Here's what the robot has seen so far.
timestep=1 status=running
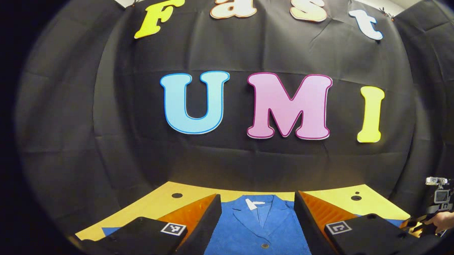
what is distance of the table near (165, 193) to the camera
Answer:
It's roughly 68.2 centimetres from the lens.
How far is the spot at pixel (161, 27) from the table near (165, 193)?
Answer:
roughly 93.1 centimetres
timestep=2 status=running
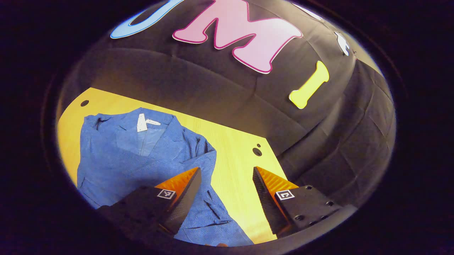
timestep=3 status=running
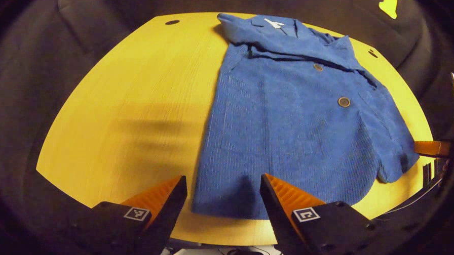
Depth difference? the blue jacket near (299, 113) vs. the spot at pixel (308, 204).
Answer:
Approximately 13.5 centimetres.
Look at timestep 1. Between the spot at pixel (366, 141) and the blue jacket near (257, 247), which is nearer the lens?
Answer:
Going with the blue jacket near (257, 247).
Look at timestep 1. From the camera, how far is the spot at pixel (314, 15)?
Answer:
Roughly 46.2 centimetres.
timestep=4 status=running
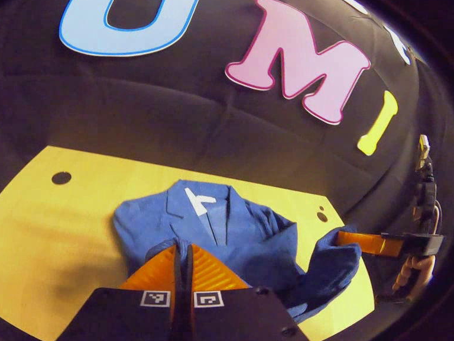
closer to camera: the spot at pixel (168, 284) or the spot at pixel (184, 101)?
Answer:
The spot at pixel (168, 284) is nearer the lens.
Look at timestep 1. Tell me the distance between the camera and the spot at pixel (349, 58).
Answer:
Depth: 46.4 centimetres.
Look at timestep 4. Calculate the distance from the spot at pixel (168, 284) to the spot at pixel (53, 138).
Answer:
That's roughly 51.6 centimetres.
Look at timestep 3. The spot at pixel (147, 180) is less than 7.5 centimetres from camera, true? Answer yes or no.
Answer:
No.
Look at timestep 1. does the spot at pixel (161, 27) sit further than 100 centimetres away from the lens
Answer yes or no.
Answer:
No.
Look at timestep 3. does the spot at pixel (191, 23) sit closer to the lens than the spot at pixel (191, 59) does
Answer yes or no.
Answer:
No.
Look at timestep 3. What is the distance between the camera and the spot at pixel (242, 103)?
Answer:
Depth: 22.4 centimetres.
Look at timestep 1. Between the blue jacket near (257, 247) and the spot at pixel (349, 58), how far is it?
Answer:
It's about 86.8 centimetres.
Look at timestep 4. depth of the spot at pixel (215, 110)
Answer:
It's about 38.6 centimetres away.
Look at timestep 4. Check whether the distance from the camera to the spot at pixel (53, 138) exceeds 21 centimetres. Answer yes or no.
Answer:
Yes.
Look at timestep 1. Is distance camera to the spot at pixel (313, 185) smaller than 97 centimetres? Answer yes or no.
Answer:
Yes.
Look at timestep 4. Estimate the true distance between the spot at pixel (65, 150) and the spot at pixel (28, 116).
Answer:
Straight line: 16.2 centimetres.
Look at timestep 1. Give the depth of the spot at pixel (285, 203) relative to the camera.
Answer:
60.7 centimetres from the camera.
